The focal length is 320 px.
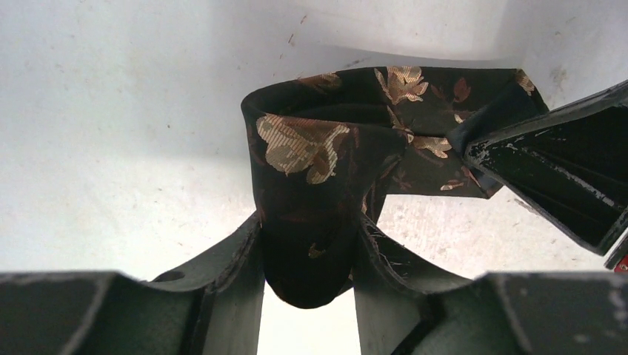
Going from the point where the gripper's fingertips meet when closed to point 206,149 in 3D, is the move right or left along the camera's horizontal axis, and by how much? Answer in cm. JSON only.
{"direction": "left", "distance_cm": 5.8}

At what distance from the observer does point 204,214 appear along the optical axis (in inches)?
7.45

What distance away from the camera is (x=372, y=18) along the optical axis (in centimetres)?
16.5

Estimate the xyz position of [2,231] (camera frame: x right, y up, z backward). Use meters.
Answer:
(-0.178, -0.030, -0.179)

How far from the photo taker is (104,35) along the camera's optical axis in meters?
0.154

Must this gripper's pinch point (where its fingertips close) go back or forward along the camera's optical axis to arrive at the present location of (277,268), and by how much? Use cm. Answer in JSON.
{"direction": "back", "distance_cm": 3.2}

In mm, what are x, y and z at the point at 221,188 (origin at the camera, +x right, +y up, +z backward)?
(-55, -6, -185)

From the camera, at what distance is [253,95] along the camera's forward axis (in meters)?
0.129

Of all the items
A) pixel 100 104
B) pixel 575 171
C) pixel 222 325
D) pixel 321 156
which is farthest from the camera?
pixel 100 104

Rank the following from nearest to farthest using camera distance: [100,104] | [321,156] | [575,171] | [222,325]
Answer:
[222,325], [321,156], [575,171], [100,104]

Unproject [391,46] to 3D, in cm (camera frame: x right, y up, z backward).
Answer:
(4.0, 7.1, -17.0)

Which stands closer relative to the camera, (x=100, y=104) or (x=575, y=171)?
(x=575, y=171)

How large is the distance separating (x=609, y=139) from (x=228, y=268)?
0.150 metres

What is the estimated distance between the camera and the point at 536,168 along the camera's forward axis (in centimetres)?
15.1

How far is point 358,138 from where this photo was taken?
0.100 m

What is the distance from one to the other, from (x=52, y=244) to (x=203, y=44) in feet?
0.480

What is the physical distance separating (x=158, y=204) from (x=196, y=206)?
0.84 inches

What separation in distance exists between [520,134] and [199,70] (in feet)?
0.537

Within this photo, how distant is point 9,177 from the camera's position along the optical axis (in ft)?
0.559

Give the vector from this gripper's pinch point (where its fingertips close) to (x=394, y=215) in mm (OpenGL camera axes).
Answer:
(52, -6, -53)

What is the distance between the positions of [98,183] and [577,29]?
28.3 centimetres

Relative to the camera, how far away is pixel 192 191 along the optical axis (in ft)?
0.603

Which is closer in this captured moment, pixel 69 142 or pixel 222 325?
pixel 222 325

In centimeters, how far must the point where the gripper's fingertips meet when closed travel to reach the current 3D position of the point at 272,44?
9.0

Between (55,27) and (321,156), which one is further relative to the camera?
(55,27)

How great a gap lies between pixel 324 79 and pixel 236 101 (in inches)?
2.11

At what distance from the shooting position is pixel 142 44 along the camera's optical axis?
0.157 metres
